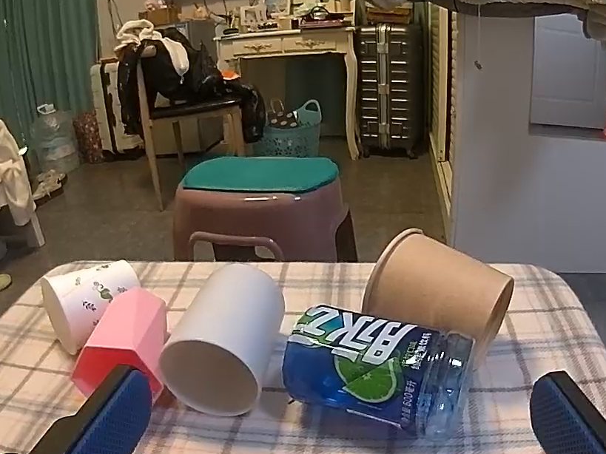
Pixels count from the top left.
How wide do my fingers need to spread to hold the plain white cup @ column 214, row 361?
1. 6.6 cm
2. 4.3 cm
1.
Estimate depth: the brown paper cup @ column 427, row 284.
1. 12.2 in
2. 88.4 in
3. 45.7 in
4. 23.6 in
1.
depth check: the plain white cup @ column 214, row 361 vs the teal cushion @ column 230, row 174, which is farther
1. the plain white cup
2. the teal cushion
2.
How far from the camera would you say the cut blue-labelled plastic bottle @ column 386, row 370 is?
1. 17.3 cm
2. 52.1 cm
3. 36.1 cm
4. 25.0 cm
4.
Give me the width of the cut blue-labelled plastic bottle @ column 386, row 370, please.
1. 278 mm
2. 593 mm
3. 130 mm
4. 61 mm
4.
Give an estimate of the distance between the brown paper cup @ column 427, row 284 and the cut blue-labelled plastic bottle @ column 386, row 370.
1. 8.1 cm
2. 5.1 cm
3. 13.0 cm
1.
